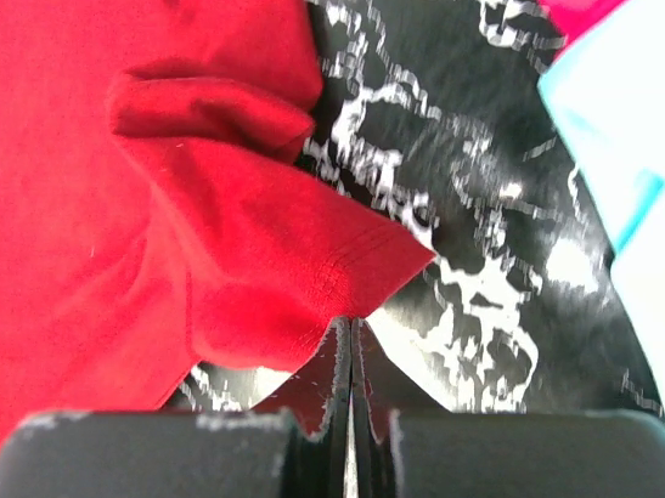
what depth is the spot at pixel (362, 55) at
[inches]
Approximately 9.8 in
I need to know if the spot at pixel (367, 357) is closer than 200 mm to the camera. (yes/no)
Yes
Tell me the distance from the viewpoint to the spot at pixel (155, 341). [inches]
Approximately 12.3 in
